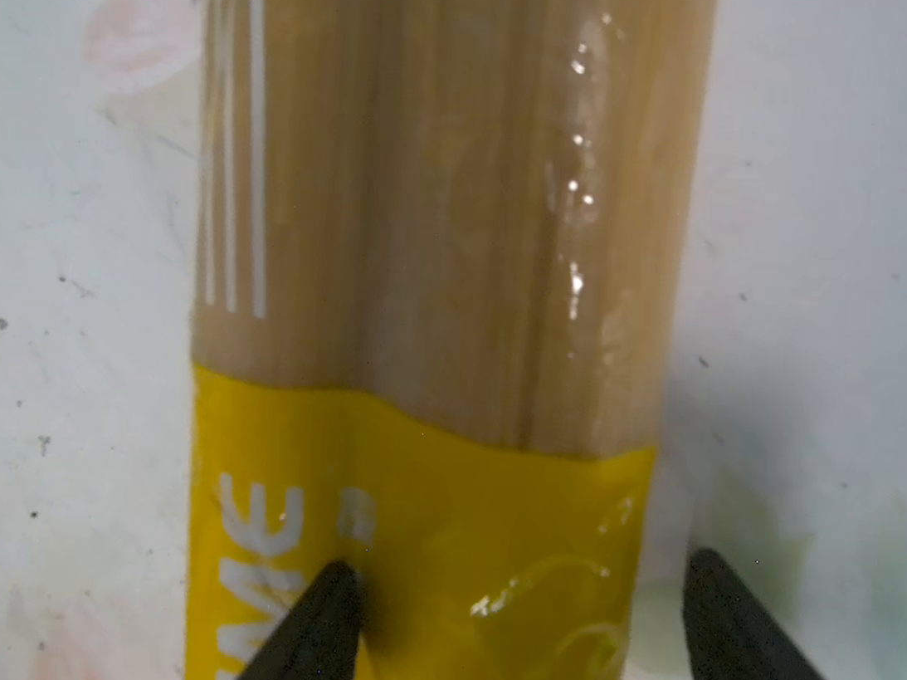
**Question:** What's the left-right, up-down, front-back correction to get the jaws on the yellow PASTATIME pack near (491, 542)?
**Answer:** I'd say 0.2 centimetres to the left, 1.6 centimetres up and 0.6 centimetres back.

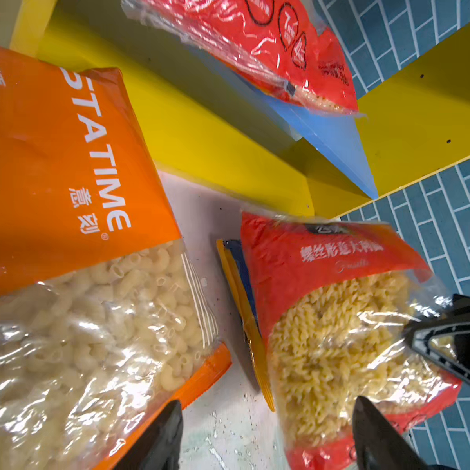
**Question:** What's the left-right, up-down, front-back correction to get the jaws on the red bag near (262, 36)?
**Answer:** I'd say 0.0 centimetres to the left, 12.6 centimetres up and 12.8 centimetres forward.

